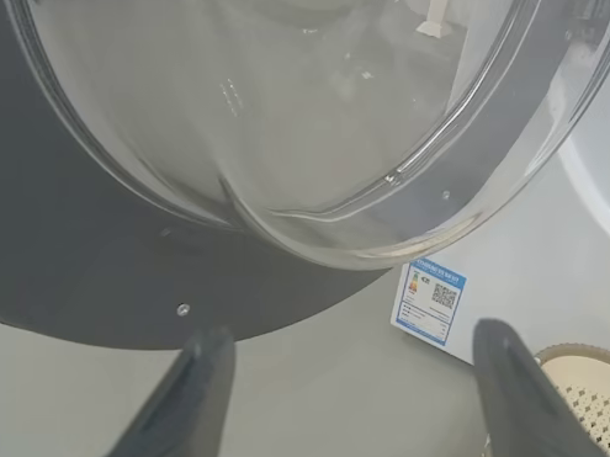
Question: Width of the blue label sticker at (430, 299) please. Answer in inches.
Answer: 2.7 inches, roughly.

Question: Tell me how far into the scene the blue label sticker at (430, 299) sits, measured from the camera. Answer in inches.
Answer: Estimated at 25.8 inches.

